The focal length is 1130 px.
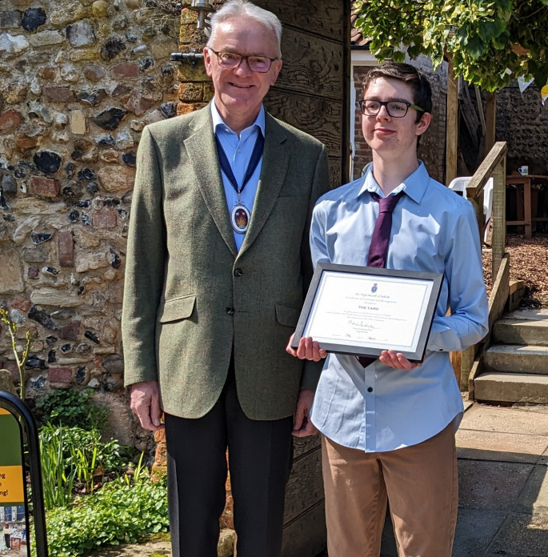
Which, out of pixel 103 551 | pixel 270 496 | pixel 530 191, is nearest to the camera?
pixel 270 496

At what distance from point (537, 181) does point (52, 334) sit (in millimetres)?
12645

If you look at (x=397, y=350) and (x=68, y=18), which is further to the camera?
(x=68, y=18)

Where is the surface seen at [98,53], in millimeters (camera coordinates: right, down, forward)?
(-976, -1253, 6338)

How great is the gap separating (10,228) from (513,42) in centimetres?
308

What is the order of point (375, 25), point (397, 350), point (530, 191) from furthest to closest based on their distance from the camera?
point (530, 191)
point (375, 25)
point (397, 350)

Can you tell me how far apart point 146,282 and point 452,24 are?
142 centimetres

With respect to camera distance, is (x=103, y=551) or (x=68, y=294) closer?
(x=103, y=551)

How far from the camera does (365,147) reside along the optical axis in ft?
50.3

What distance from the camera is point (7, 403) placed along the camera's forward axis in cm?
362

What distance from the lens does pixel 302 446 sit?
16.0ft

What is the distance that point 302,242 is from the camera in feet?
11.7

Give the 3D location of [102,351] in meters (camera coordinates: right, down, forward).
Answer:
(-0.99, 0.42, 6.49)

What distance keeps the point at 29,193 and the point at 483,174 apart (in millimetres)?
4676

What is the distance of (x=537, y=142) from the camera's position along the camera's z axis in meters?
18.9

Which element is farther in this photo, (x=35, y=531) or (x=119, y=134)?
(x=119, y=134)

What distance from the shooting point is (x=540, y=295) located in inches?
436

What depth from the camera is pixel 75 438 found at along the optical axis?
601cm

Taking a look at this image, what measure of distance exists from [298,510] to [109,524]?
856 millimetres

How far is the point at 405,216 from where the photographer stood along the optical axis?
3208 mm

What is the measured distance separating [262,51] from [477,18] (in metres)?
0.89

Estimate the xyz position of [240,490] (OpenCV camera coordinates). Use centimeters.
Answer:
(-11, 67, 355)

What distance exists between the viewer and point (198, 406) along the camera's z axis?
344cm
